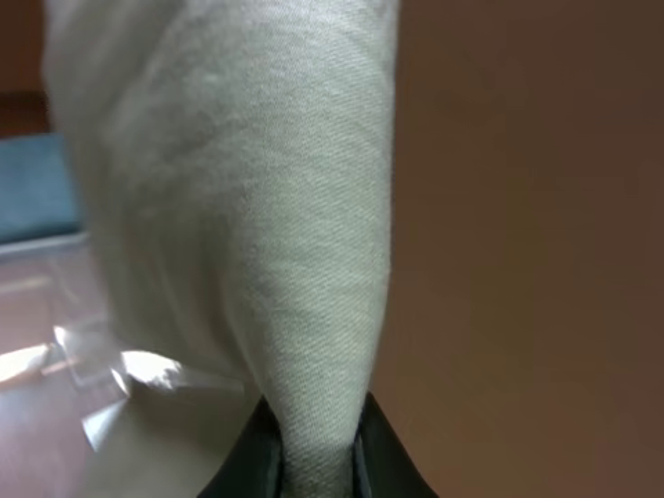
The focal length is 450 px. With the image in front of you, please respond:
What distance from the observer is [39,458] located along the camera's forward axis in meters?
0.408

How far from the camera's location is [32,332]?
1.586 feet

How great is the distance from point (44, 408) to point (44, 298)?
0.450ft

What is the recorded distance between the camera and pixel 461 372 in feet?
1.080

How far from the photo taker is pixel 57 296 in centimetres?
52.3

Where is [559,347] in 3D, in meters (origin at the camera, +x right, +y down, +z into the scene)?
(0.148, 0.064, 0.293)

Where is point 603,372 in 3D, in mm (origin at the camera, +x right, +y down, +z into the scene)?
(168, 76, 278)

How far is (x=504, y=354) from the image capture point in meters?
0.313

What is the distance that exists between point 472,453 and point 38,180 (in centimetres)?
59.4

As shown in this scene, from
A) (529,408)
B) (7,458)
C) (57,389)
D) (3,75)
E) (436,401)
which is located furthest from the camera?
(3,75)

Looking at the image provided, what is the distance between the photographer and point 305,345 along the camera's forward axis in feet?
0.253

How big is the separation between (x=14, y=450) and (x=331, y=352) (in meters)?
0.468

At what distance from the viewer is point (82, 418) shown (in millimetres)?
447

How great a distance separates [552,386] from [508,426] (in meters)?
0.041

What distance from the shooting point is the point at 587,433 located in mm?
278

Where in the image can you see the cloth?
[260,208]

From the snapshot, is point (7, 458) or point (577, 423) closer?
point (577, 423)

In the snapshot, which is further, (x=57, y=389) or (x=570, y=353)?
(x=57, y=389)
